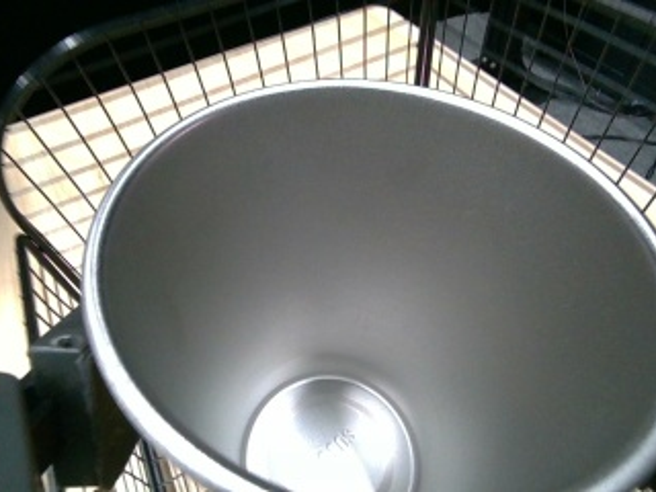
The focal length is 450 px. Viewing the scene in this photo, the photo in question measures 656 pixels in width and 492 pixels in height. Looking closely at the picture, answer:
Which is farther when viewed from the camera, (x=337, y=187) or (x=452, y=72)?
(x=452, y=72)

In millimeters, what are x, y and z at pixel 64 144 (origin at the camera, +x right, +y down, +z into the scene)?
(-229, -88, 376)

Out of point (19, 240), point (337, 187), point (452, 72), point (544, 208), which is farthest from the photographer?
point (452, 72)

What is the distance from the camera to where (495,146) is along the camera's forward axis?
83 mm

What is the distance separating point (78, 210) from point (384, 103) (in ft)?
1.013

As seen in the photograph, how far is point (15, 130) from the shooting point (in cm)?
38.0

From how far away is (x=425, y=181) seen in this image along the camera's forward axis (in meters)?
0.095

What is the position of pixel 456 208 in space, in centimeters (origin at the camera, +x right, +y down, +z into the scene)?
(2.7, -0.8, 9.4)

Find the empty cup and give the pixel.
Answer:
(392, 285)

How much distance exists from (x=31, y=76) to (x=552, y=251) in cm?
16.2

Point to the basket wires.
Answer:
(5, 119)

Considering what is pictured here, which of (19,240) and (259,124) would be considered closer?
(259,124)

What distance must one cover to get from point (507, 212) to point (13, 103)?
15.4cm

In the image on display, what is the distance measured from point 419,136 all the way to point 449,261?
0.030 metres

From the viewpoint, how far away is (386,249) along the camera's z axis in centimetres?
10.9

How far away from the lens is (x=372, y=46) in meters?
0.436

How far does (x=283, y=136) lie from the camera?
89 millimetres

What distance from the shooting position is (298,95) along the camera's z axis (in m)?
0.084

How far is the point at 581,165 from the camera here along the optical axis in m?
0.074
